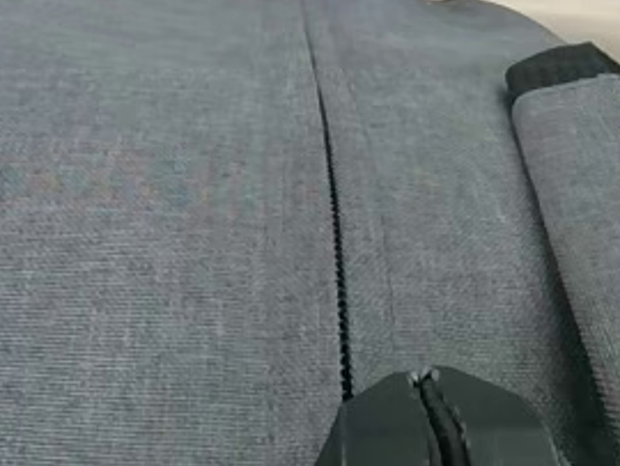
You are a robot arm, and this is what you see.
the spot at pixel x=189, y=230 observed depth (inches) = 5.2
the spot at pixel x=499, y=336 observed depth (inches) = 4.4
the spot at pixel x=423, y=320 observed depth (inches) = 4.4
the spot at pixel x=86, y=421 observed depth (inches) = 4.1
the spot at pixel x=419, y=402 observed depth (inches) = 3.1
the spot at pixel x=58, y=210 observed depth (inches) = 5.2
